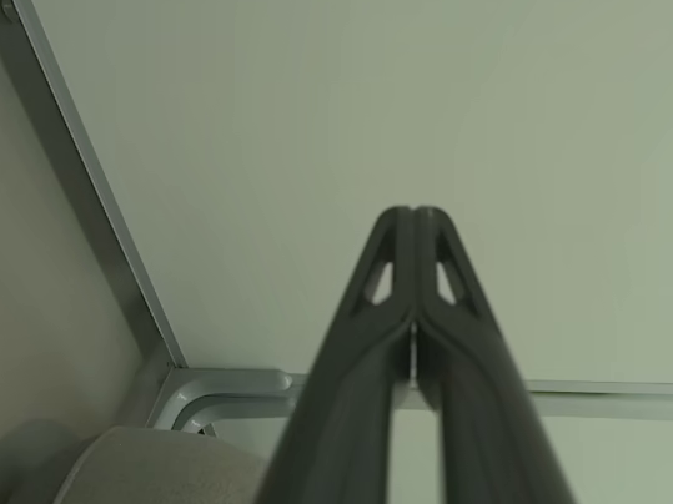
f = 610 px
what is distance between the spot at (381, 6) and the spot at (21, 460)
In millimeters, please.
Best guess: 628 millimeters.
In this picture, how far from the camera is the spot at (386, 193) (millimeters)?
About 673 millimeters.
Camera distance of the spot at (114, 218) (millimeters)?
It's 763 millimeters away.
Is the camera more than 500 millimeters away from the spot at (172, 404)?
yes
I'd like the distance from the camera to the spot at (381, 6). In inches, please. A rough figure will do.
About 21 inches from the camera.
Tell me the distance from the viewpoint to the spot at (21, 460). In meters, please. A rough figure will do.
Its depth is about 0.72 meters.
